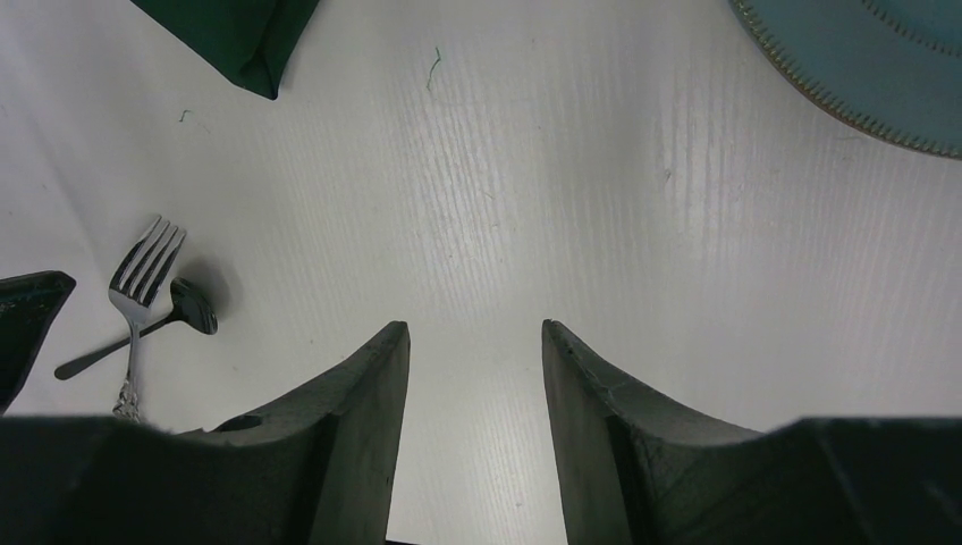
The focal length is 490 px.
Q1. From the camera's view, to reach the silver fork located at column 138, row 277, which way must the blue-grey plate located at column 867, row 53 travel horizontally?
A1. left

Q2. Taking the blue-grey plate located at column 867, row 53 as the reference, is the silver fork located at column 138, row 277 farther or closer from the camera's point of view?
A2. farther

Q3. Should the blue-grey plate located at column 867, row 53 go down or up in the frame in order to reach the silver fork located at column 138, row 277?
A3. down

